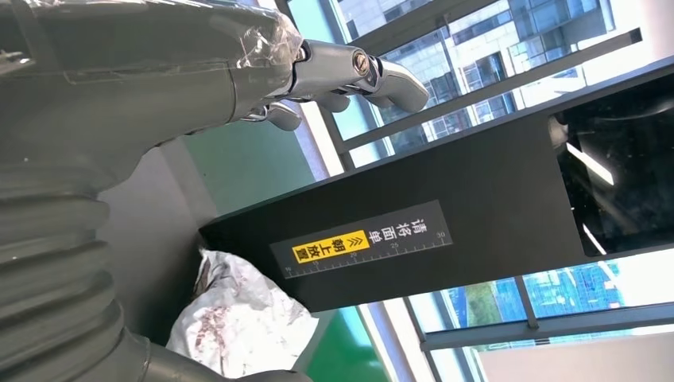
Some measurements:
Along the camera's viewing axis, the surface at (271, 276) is 42.5 cm out.
